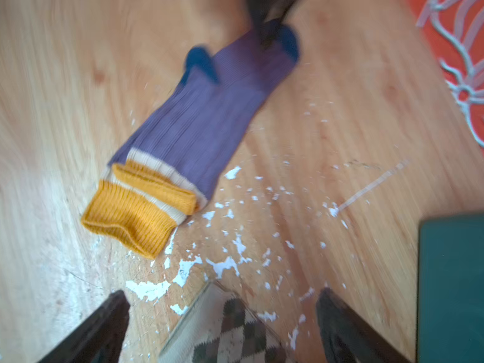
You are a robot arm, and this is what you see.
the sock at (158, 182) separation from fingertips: 13.4 cm
